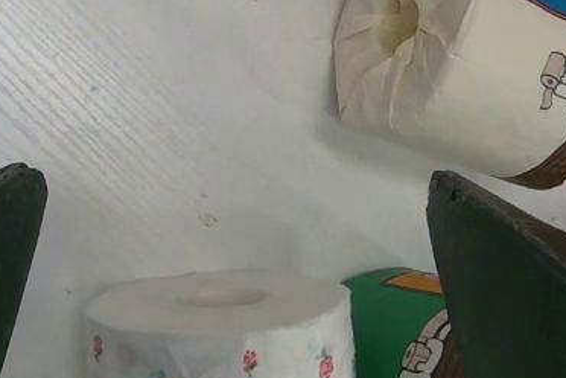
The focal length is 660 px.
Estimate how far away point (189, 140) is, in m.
0.33
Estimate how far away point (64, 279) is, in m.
0.30
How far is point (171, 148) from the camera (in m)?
0.33
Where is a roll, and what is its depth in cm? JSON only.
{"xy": [222, 351], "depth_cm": 22.3}
